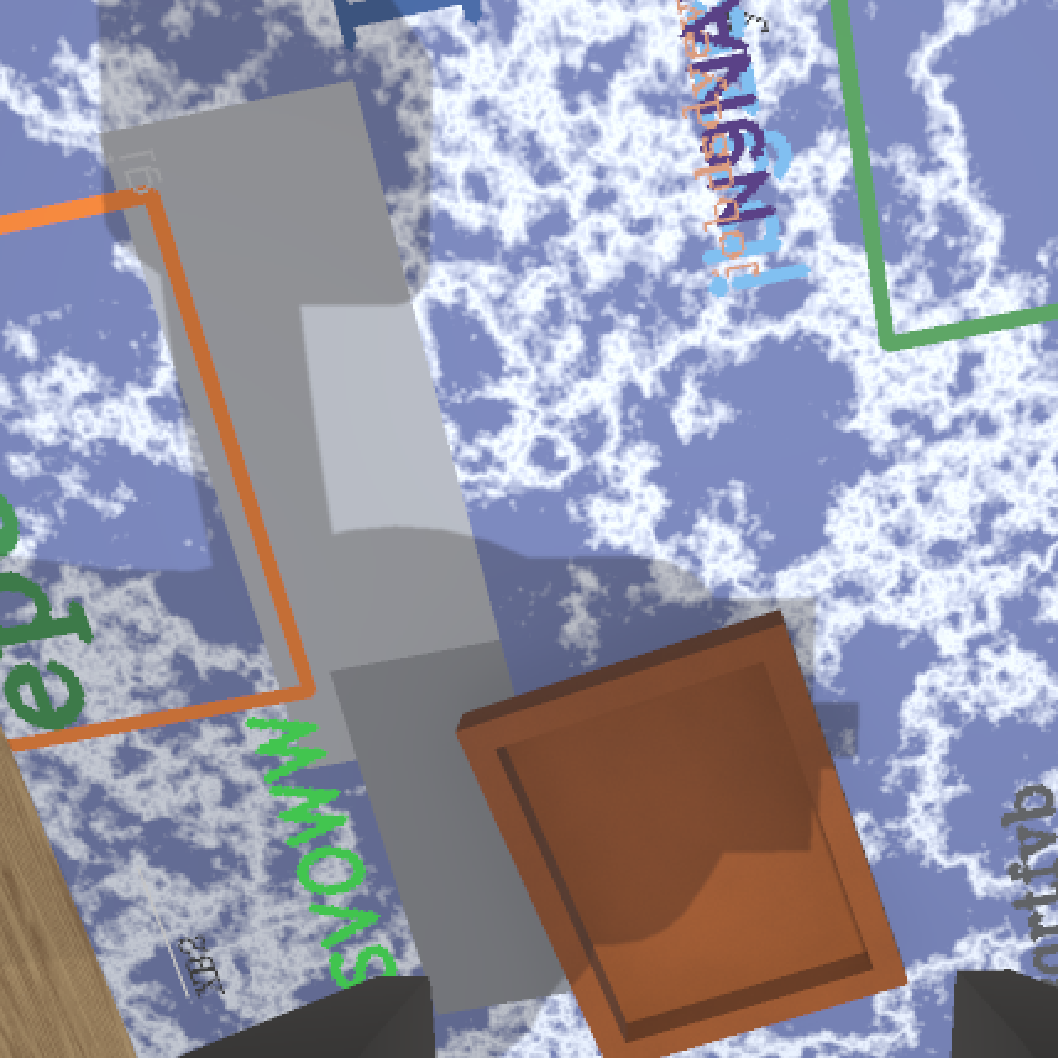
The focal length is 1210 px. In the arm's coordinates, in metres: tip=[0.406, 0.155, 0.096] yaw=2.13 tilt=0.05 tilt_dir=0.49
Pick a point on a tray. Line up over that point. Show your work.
Tray: pixel (685, 841)
Going straight down, the gripper lands at: (691, 558)
Error right in the image ≈ -0.002 m
Error up in the image ≈ -0.078 m
Image right, in the arm's axes = (cos(yaw), sin(yaw)) = (cos(2.13), sin(2.13)) = (-0.531, 0.848)
Image up, in the arm's axes = (-sin(yaw), cos(yaw)) = (-0.848, -0.531)
Move = error right * image right + error up * image up = -0.002 * (-0.531, 0.848) + (-0.078) * (-0.848, -0.531) = (0.067, 0.040) m
New position = tip + move = (0.406, 0.155) + (0.067, 0.040) = (0.473, 0.195) m
Length of the move = sqrt(0.067^2 + 0.040^2) = 0.078 m
Lined up before moving (within 0.02 m)? 0.078 >= 0.02, so no
